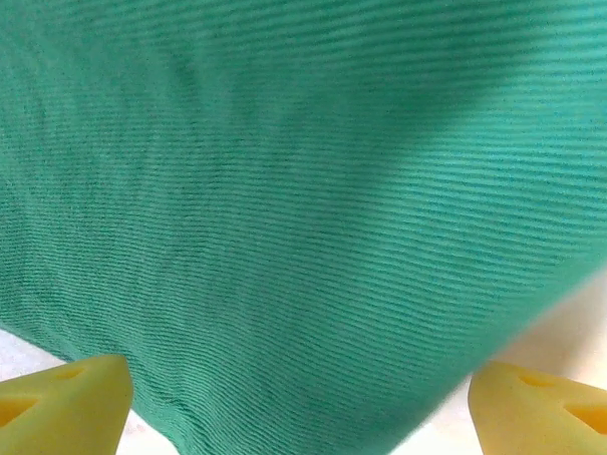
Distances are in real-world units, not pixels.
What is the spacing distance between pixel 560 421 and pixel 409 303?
30mm

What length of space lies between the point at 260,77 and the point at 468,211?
4.7 cm

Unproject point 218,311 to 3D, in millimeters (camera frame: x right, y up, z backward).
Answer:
(-22, -22, -103)

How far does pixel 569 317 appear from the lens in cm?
8.7

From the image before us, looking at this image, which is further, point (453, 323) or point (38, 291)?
point (38, 291)

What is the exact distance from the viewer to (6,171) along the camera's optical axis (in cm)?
12.1

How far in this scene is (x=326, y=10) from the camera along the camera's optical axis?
66 mm

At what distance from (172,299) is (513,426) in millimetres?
88

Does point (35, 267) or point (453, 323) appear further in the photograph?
point (35, 267)

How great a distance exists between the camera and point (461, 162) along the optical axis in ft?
0.209

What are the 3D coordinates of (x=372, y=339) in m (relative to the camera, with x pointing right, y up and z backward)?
(0.014, -0.022, -0.077)

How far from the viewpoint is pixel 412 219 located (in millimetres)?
69

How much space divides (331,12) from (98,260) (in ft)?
0.319

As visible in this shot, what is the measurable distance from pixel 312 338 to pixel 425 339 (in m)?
0.024

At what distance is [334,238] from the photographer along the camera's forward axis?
0.079 metres

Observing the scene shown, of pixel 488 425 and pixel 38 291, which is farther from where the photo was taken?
pixel 38 291

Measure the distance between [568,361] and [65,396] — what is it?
0.107m

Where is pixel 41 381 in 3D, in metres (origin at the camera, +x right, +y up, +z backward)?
(-0.051, -0.030, -0.075)

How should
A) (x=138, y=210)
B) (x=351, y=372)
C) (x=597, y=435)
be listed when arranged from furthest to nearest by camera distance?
(x=138, y=210) → (x=351, y=372) → (x=597, y=435)

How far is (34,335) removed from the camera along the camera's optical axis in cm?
14.1

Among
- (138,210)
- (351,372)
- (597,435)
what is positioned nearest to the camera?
(597,435)

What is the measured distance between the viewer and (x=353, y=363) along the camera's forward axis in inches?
3.17

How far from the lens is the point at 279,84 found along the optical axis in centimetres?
7.7
